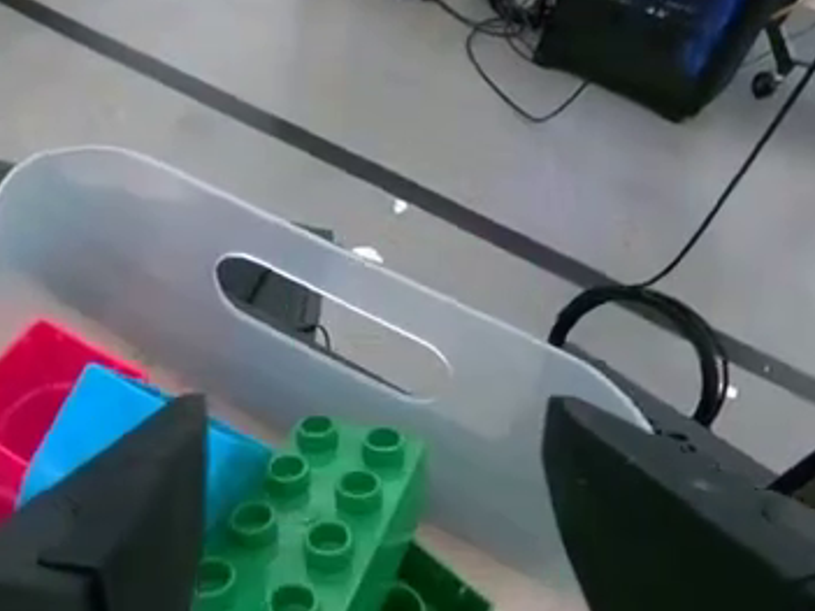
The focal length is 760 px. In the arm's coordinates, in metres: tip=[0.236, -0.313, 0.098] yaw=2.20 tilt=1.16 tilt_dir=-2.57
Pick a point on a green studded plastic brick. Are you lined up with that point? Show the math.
Green studded plastic brick: at (321, 540)
Spot straight below the gripper: (340, 559)
Gap right in the image ≈ -0.003 m
Gap up in the image ≈ 0.004 m
Image right, in the arm's axes = (cos(yaw), sin(yaw)) = (cos(2.20), sin(2.20)) = (-0.589, 0.808)
Image up, in the arm's axes = (-sin(yaw), cos(yaw)) = (-0.808, -0.589)
Move = gap right * image right + gap up * image up = -0.003 * (-0.589, 0.808) + 0.004 * (-0.808, -0.589) = (-0.001, -0.005) m
Target = tip + move = (0.236, -0.313) + (-0.001, -0.005) = (0.235, -0.318) m
Distance to move = sqrt((-0.001)^2 + (-0.005)^2) = 0.005 m
Lined up (within 0.02 m)? 0.005 < 0.02, so yes
